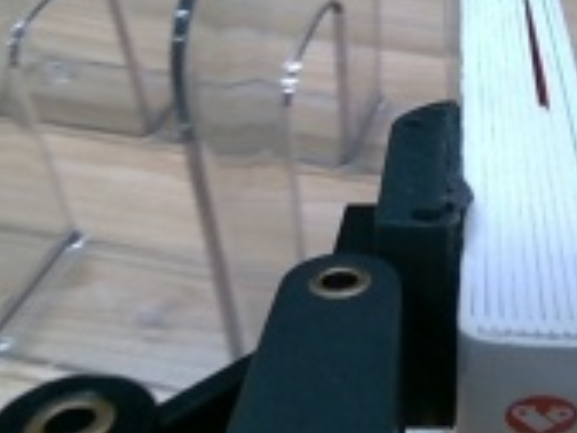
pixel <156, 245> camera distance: 27 cm
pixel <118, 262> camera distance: 26 cm
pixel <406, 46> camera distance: 34 cm
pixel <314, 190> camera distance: 28 cm
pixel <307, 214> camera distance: 27 cm
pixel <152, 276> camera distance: 26 cm
